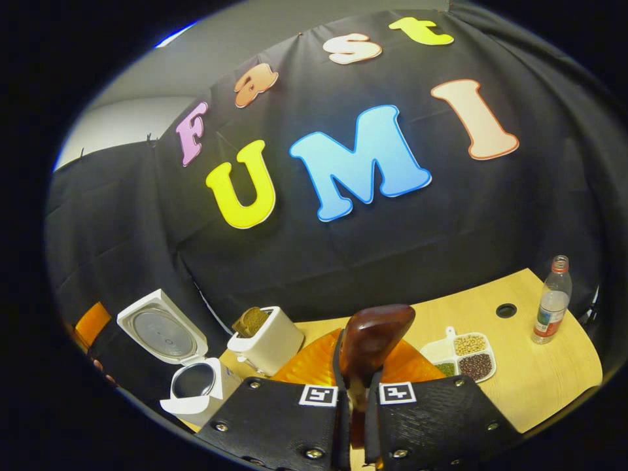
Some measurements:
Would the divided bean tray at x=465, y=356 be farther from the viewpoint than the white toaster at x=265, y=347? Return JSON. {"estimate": false}
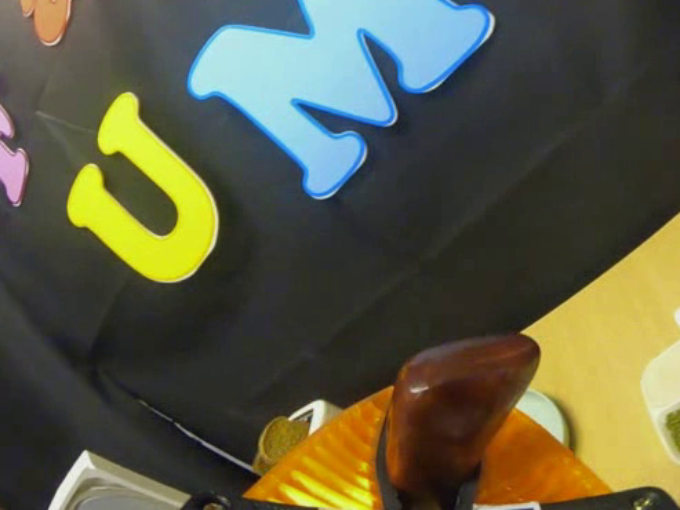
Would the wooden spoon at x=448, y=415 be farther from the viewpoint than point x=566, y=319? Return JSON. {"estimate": false}
